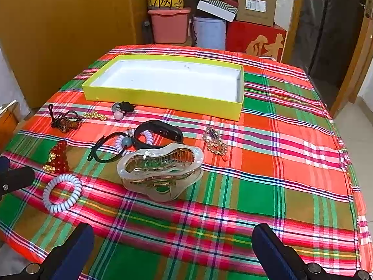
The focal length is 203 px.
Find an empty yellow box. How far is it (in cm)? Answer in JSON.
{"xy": [159, 101], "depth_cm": 30.4}
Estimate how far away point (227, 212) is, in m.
0.204
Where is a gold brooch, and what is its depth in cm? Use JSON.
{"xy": [215, 141], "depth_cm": 26.6}
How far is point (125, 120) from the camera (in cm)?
30.2
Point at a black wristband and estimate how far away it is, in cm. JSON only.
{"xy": [159, 133], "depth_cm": 27.3}
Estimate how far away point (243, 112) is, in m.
0.306
